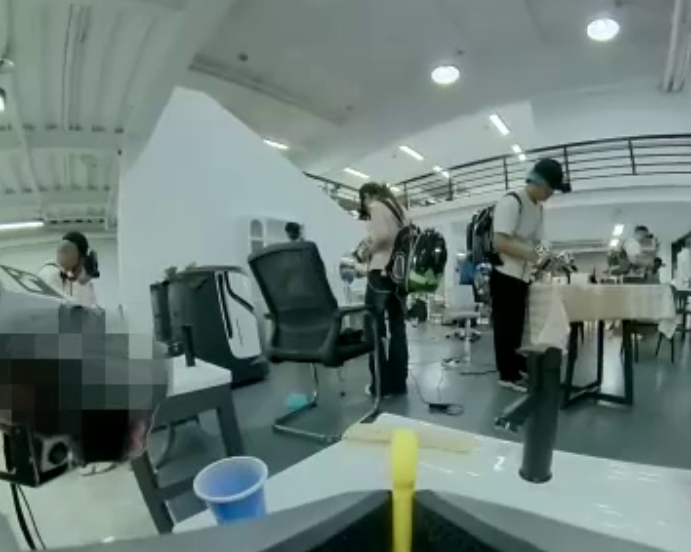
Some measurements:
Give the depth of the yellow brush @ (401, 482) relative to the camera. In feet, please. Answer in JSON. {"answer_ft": 0.3}
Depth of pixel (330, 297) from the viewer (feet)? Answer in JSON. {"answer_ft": 4.7}
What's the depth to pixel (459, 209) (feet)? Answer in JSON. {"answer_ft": 20.2}
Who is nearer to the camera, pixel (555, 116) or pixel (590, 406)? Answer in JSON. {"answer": "pixel (590, 406)"}
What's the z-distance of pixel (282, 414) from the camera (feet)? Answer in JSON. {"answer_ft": 5.8}
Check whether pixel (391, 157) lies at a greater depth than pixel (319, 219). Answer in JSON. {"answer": true}
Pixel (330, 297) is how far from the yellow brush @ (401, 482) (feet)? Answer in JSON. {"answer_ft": 4.4}
